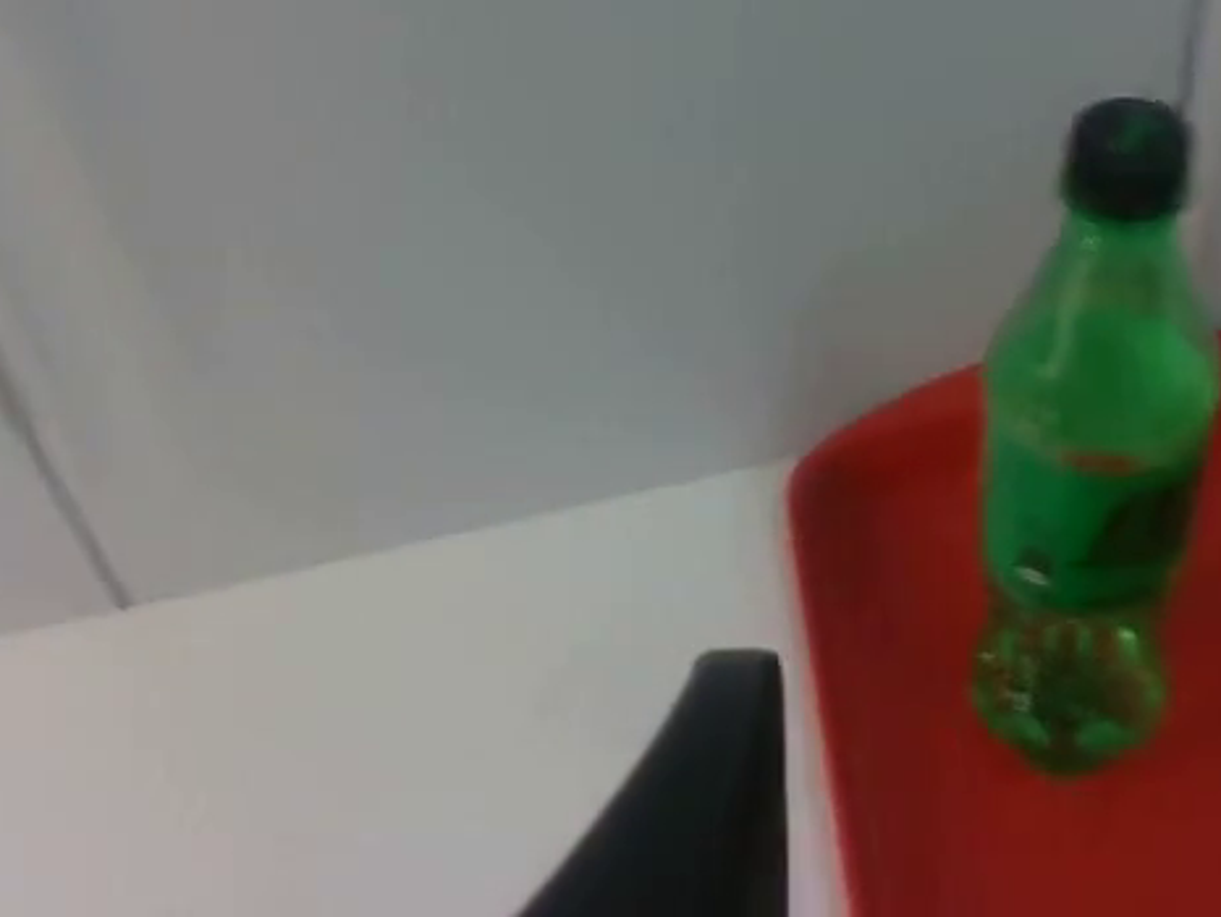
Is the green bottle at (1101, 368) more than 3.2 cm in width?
Yes.
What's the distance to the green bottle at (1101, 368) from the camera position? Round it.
Roughly 39 cm.
